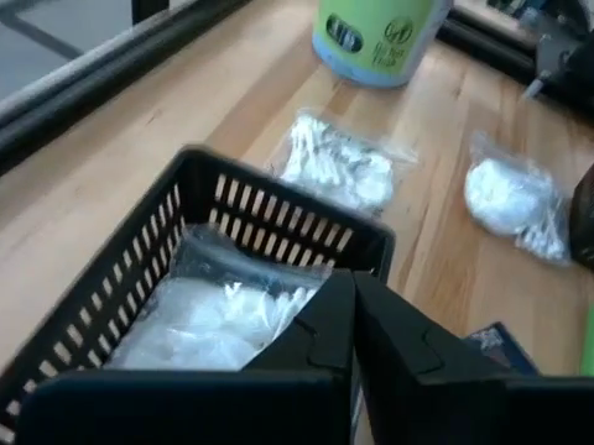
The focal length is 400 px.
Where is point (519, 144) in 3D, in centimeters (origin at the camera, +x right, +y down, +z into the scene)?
(21.7, -7.7, 37.9)

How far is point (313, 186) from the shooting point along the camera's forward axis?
0.25m

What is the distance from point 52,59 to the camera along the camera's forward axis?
5.200 ft

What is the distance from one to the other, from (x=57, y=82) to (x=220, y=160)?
0.14 meters

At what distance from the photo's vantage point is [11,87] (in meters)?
1.45

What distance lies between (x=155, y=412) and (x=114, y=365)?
155 mm

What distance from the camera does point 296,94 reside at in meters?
0.34

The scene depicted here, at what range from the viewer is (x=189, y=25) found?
13.30 inches

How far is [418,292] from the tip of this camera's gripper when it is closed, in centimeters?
15.5

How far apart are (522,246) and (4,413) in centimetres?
30.9

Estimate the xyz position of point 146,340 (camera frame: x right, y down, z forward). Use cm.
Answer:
(-6.5, 5.1, 17.5)

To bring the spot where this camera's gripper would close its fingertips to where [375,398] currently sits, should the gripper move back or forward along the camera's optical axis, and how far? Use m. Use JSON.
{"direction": "back", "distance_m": 0.030}

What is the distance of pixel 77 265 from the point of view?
20.9 centimetres

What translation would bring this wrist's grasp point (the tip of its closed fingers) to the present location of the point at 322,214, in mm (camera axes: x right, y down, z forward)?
(-2, -24, 94)

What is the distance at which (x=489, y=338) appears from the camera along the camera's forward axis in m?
0.23

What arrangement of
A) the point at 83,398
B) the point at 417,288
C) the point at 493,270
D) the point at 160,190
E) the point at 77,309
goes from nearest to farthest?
the point at 83,398
the point at 77,309
the point at 160,190
the point at 417,288
the point at 493,270

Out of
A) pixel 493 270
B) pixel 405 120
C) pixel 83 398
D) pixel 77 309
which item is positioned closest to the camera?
pixel 83 398

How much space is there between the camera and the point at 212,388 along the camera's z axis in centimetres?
3.4

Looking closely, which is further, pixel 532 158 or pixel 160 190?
pixel 532 158

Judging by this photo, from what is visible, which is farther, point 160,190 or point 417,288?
point 417,288

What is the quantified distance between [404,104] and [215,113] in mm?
178

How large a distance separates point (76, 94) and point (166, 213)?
127 mm

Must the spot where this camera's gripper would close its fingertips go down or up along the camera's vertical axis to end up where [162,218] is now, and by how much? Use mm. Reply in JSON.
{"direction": "up", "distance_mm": 22}

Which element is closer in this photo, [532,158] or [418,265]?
[418,265]

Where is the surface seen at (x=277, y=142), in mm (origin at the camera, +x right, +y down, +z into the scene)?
(-14, -59, 298)

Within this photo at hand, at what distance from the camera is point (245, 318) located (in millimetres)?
187

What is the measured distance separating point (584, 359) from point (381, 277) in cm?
16.2
